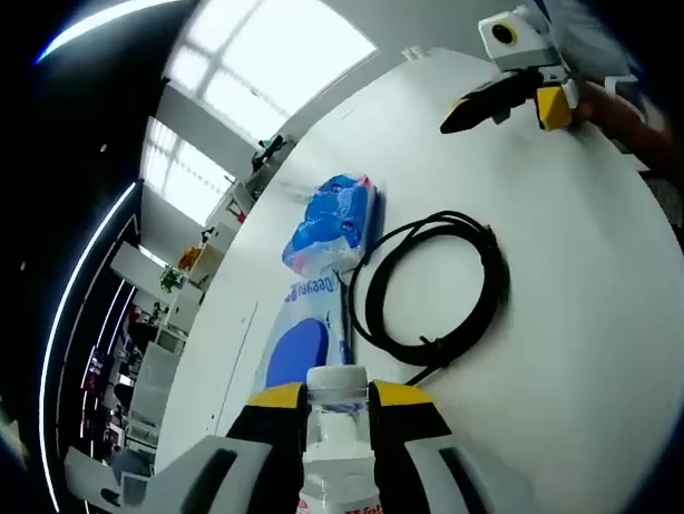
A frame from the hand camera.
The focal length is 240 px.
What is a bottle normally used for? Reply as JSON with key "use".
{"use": "holding liquids"}
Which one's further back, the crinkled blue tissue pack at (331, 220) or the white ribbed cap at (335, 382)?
The crinkled blue tissue pack
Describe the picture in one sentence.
A gripper with black and yellow fingers holds a white-capped bottle over a white table with a coiled black cable and a blue and white plastic pack, while another gripper is at the upper right.
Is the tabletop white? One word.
Yes
